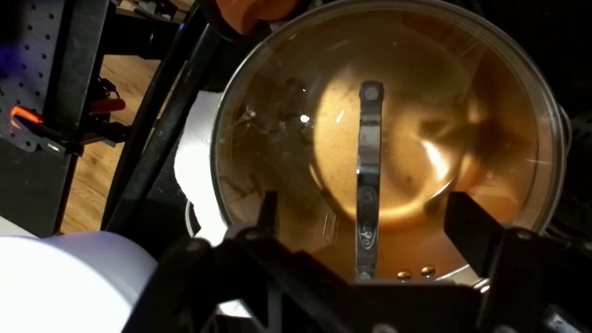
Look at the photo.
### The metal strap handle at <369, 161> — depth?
17.3 cm

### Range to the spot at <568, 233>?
27.9 cm

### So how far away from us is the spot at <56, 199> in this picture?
51.3 cm

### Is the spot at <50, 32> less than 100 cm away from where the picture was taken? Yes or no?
yes

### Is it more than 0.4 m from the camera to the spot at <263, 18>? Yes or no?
no

